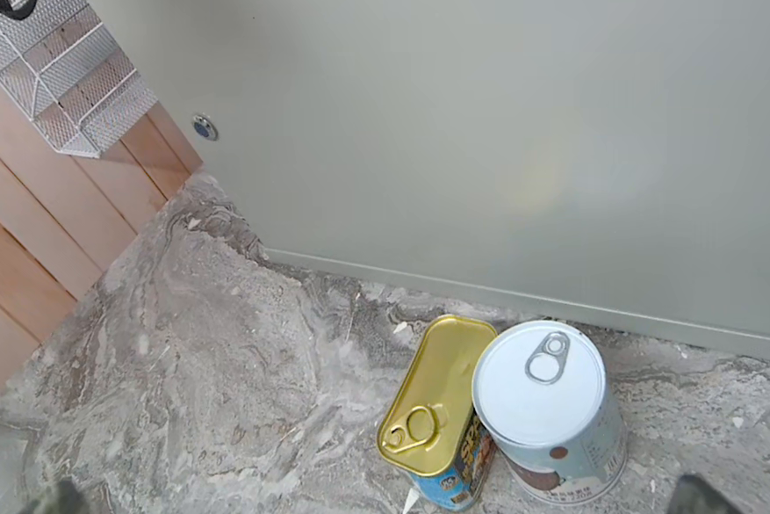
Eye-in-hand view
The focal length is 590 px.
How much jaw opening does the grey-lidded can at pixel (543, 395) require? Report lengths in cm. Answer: 7 centimeters.
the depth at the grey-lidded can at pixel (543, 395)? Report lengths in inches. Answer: 13 inches.
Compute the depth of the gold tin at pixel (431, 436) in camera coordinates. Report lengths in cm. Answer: 35 centimeters.
